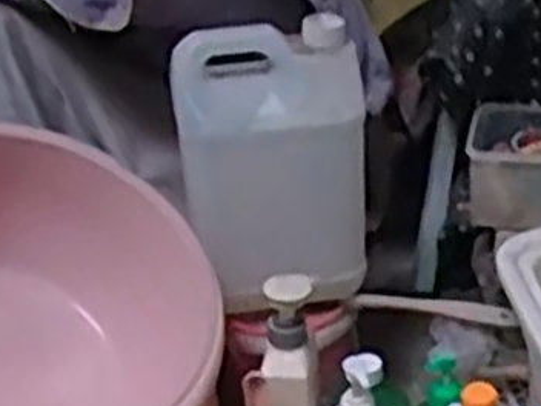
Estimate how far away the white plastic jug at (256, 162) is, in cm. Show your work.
Opposite edges: (271, 26), (311, 302)
True size ≈ 26.2 cm
Size in the image = √((311 - 271)² + (302 - 26)²) = 279 px
Focal length ≈ 1120 px
Depth = focal length × true size / size in the image = 1120 × 26.2 / 279 = 105.2 cm
